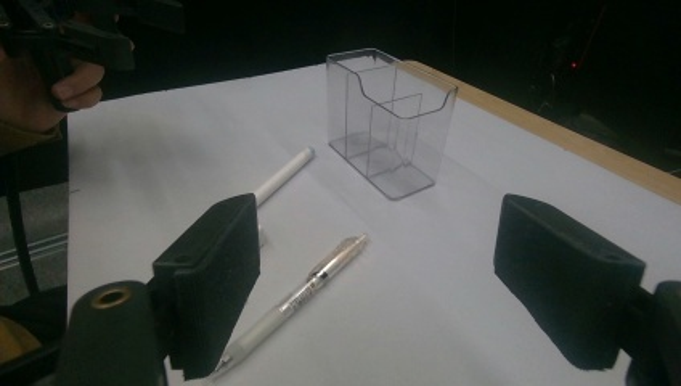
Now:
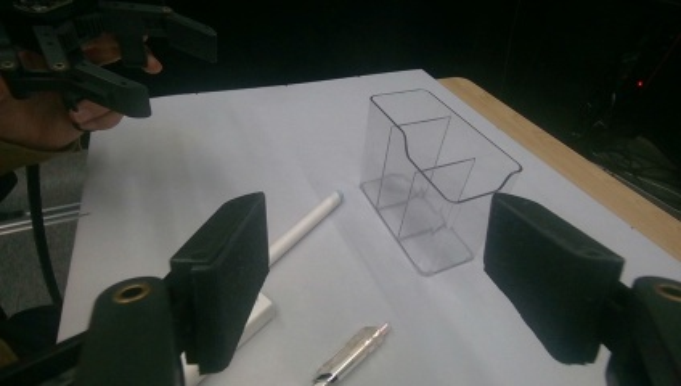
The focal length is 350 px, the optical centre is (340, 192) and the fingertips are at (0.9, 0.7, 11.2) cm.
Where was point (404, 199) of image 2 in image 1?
[368, 148]
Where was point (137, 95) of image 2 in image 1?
[122, 46]
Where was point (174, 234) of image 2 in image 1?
[165, 203]
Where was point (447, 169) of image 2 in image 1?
[401, 101]
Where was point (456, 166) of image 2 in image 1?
[408, 99]
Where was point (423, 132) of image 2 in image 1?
[377, 77]
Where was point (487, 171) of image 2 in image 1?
[433, 99]
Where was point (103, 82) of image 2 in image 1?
[90, 37]
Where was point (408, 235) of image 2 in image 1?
[375, 173]
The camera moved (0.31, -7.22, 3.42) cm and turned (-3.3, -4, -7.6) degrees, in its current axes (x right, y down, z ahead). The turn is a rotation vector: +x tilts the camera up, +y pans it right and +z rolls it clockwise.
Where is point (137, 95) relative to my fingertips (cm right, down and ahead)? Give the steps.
In image 1: (122, 46)
Lens distortion: small
Corrected for the turn = (122, 46) rotated by (3.3, 4, 7.6) degrees = (171, 2)
Shift in y = 2 - 95 = -93 px
Pixels from centre = 2 - 192 = -190 px
Depth = (focal length × move down - pixels from centre × move ahead) / shift = (350 × (-7.22) - (-190) × 3.42) / (-93) = (-2527 - (-649.8)) / (-93) = -1877.2 / (-93) = 20.2 cm
Right of the camera = (x - centre x) × depth / focal length = (137 - 340) × 20.2 / 350 = -11.7 cm
Down from the camera = (y - centre y) × depth / focal length = (95 - 192) × 20.2 / 350 = -5.6 cm
From the fingertips = (right, down, depth) - fingertips = (-11.7, -5.6, 20.2) - (0.9, 0.7, 11.2) = (-12.6, -6.3, 9.0) cm
If I closed now, would that point be between the fingertips? no
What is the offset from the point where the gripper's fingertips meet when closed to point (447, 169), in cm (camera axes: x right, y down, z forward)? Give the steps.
In image 1: (401, 101)
Lens distortion: small
Corrected for the turn = (401, 101) rotated by (3.3, 4, 7.6) degrees = (441, 88)
Shift in y = 88 - 169 = -81 px
Pixels from centre = 88 - 192 = -104 px
Depth = (focal length × move down - pixels from centre × move ahead) / shift = (350 × (-7.22) - (-104) × 3.42) / (-81) = (-2527 - (-355.68)) / (-81) = -2171.32 / (-81) = 26.8 cm
Right of the camera = (x - centre x) × depth / focal length = (447 - 340) × 26.8 / 350 = 8.2 cm
Down from the camera = (y - centre y) × depth / focal length = (169 - 192) × 26.8 / 350 = -1.8 cm
From the fingertips = (right, down, depth) - fingertips = (8.2, -1.8, 26.8) - (0.9, 0.7, 11.2) = (7.3, -2.5, 15.6) cm
If I closed now, would that point be between the fingertips? no
